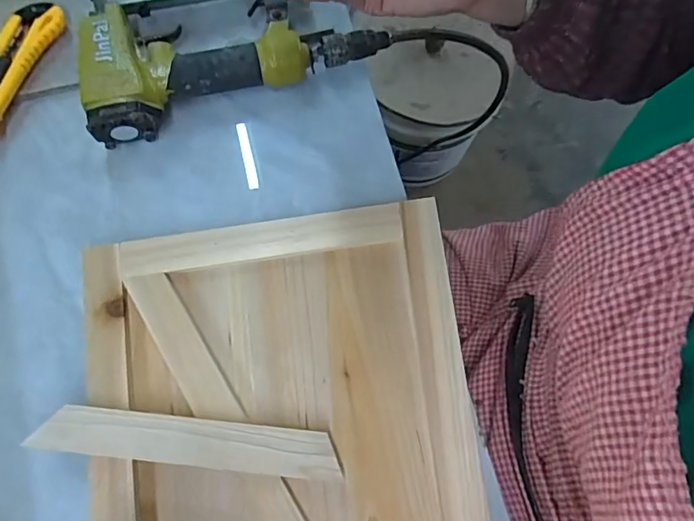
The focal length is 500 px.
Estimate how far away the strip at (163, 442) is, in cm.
30.6
